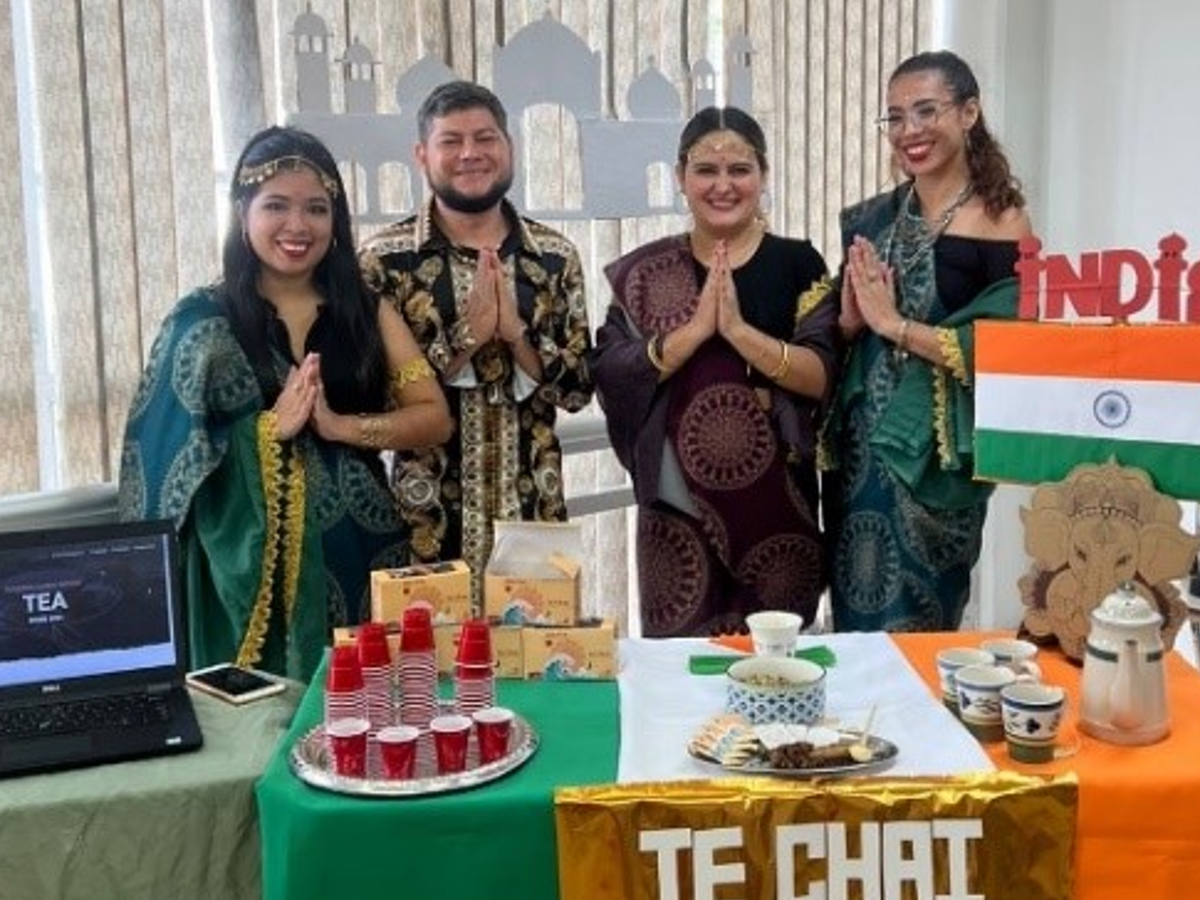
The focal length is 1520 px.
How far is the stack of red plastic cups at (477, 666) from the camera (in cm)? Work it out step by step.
Edge pixels: (475, 618), (475, 712)
Physical span ≈ 11.8 cm
Span in the image = 712 - 618 = 94 px
Distance = focal length · physical span / span in the image = 1520 · 11.8 / 94 = 190.8 cm
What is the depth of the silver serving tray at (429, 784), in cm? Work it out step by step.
Edge pixels: (290, 768), (537, 748)
Physical span ≈ 28.8 cm
Span in the image = √((537 - 290)² + (768 - 748)²) = 248 px
Distance = focal length · physical span / span in the image = 1520 · 28.8 / 248 = 176.5 cm
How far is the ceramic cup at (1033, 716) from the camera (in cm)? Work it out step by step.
Edge pixels: (1033, 681), (1033, 764)
Physical span ≈ 10.0 cm
Span in the image = 764 - 681 = 83 px
Distance = focal length · physical span / span in the image = 1520 · 10.0 / 83 = 183.1 cm
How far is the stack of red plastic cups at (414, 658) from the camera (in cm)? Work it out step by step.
Edge pixels: (412, 605), (421, 728)
Physical span ≈ 15.5 cm
Span in the image = √((421 - 412)² + (728 - 605)²) = 123 px
Distance = focal length · physical span / span in the image = 1520 · 15.5 / 123 = 191.5 cm
